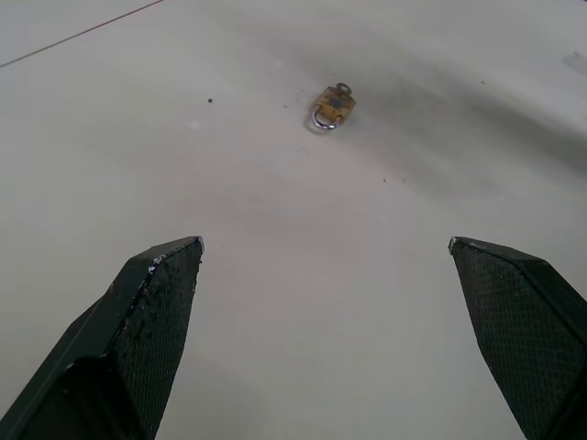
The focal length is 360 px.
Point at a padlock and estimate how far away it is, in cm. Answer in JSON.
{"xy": [332, 105], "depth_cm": 23.3}
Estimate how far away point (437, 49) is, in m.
0.324
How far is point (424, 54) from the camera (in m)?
0.311
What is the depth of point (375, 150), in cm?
22.3
